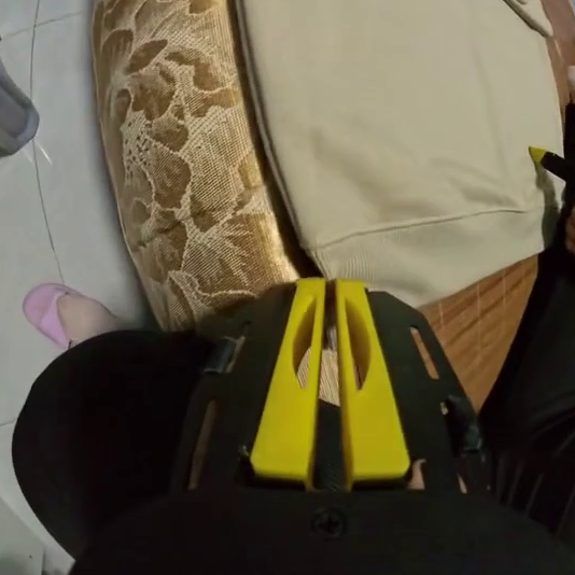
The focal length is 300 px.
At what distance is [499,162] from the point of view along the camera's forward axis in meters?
0.299

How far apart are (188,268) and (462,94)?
330 millimetres

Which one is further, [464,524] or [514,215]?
[514,215]

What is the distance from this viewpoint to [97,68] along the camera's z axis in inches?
8.73

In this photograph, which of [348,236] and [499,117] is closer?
[348,236]

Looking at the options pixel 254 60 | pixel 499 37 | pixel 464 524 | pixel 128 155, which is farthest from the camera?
pixel 499 37

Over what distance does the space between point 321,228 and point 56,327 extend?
25.67 inches

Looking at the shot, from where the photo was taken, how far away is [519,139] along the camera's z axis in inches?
12.75

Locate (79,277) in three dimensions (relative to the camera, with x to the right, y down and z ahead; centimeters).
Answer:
(-48.0, -2.3, 61.5)

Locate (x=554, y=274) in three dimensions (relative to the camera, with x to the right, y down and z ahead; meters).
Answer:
(0.430, -0.023, 0.371)

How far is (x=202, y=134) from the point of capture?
182 mm

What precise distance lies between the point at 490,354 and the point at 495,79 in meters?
0.377

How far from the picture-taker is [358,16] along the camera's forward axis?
189 mm

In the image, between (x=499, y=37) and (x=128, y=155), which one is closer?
(x=128, y=155)

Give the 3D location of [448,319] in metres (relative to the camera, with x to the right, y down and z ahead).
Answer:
(0.164, 0.033, 0.281)

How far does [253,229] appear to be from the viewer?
0.195m

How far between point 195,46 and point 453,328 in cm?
34.1

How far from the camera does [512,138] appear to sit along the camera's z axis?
313 millimetres

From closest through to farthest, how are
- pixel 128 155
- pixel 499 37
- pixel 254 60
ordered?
pixel 254 60 < pixel 128 155 < pixel 499 37

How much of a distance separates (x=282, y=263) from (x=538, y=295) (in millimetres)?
431

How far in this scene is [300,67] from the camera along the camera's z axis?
0.558ft

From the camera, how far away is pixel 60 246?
1.922ft

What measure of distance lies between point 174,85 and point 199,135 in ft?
0.140
